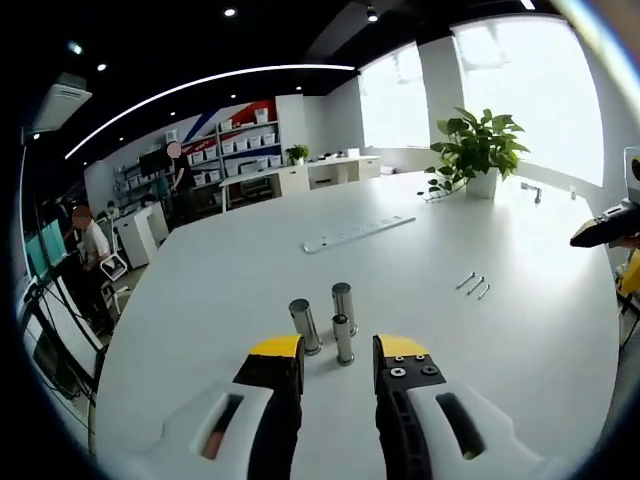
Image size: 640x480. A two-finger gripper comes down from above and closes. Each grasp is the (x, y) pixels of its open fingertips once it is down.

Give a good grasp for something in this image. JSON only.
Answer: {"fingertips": [[322, 340], [363, 339]]}

